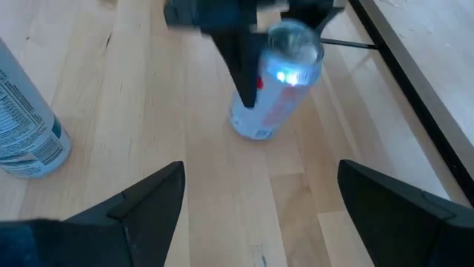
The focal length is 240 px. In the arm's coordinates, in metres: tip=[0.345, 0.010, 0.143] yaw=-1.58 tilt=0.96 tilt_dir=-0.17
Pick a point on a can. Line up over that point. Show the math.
Can: pixel (293, 52)
Where the gripper would land: (215, 237)
Offset right in the picture ≈ 0.041 m
Offset up in the picture ≈ 0.123 m
Picture right, in the arm's axes = (cos(yaw), sin(yaw)) = (cos(-1.58), sin(-1.58)) = (-0.009, -1.000)
Picture up, in the arm's axes = (-sin(yaw), cos(yaw)) = (1.000, -0.009)
Move = offset right · picture right + offset up · picture up = 0.041 · (-0.009, -1.000) + 0.123 · (1.000, -0.009) = (0.123, -0.042) m
New position = tip + move = (0.345, 0.010) + (0.123, -0.042) = (0.468, -0.032) m
Distance to move = √(0.123² + (-0.042)²) = 0.130 m
Lined up to begin with (within 0.02 m)? 0.130 ≥ 0.02, so no
